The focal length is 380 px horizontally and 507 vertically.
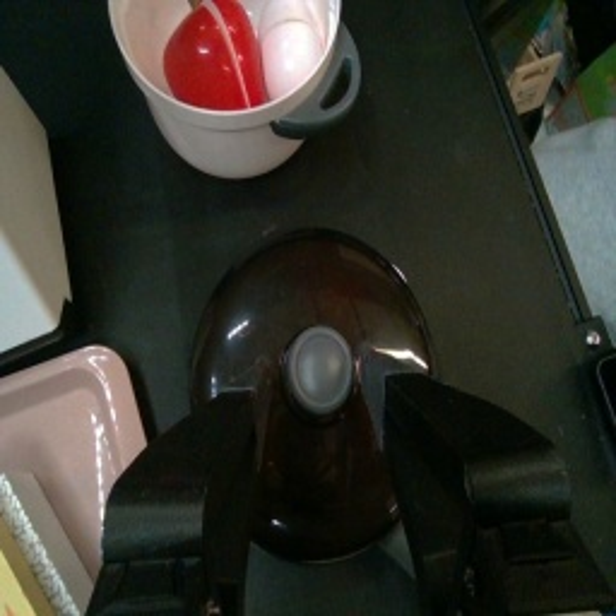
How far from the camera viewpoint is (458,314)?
0.800 ft

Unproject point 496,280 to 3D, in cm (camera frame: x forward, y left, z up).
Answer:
(25.0, -12.5, 1.5)

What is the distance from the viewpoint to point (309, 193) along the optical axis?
25.7 centimetres

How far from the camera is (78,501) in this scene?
20.3cm

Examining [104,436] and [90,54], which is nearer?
[104,436]

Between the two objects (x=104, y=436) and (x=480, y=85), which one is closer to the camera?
(x=104, y=436)

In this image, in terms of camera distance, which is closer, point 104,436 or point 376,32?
point 104,436

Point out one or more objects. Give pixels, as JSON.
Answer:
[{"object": "dark pot lid", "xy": [314, 369]}]

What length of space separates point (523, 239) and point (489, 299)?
44 millimetres

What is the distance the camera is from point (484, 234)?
258mm

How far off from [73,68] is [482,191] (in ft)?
0.992

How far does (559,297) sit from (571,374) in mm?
39

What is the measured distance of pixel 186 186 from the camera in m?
0.254

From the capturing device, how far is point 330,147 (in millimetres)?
267

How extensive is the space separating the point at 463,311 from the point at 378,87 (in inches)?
5.46

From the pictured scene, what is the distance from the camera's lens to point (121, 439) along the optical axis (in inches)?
8.14

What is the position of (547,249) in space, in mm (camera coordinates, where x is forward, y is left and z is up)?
(257, -163, 32)

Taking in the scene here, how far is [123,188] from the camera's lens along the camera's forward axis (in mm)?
251
